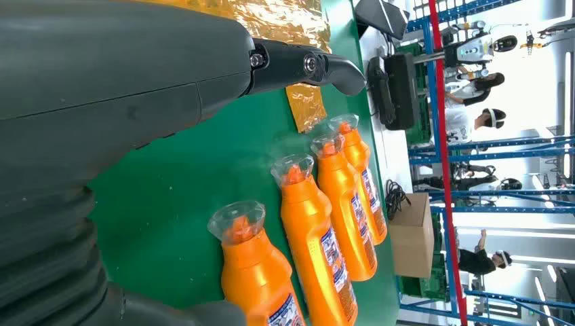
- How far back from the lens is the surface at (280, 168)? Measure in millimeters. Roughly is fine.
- about 416mm
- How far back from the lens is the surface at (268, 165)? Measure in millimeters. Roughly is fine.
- about 423mm
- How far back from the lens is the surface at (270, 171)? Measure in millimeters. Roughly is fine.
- about 425mm
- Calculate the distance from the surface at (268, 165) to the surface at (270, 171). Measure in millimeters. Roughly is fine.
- about 9mm
